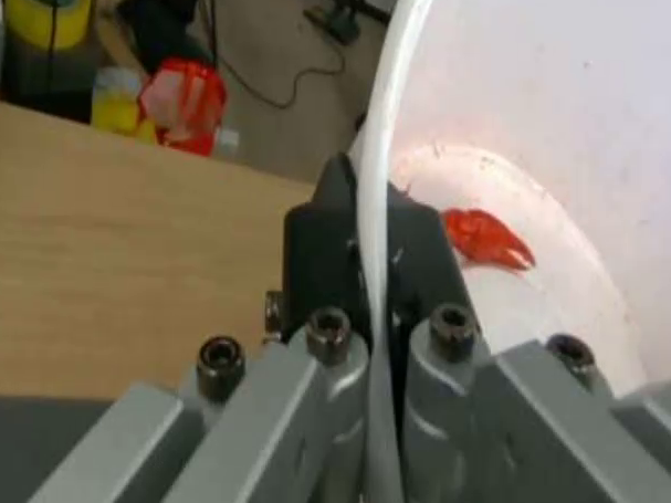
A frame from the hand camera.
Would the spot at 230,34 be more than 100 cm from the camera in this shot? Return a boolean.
True
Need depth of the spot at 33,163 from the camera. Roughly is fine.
About 56 cm
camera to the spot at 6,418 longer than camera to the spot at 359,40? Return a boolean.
False
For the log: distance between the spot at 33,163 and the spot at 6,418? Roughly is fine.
About 23 cm
